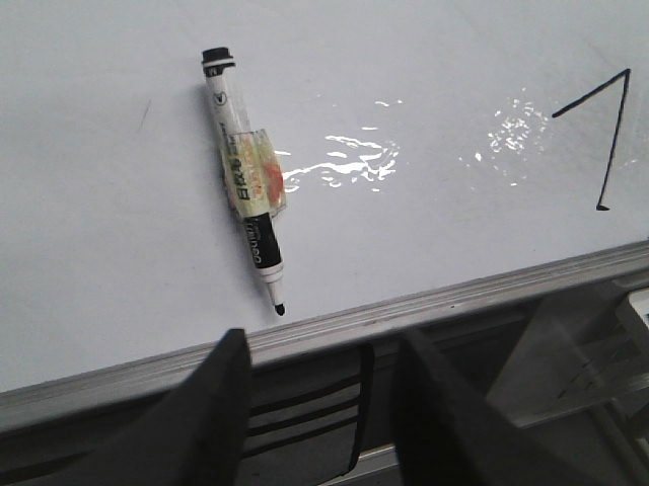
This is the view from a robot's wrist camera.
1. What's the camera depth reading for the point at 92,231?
24.9 cm
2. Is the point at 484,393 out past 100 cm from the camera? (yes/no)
no
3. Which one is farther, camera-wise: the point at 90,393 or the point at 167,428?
the point at 90,393
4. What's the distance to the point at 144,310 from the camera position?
26.1 cm
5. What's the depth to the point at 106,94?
24.2 cm
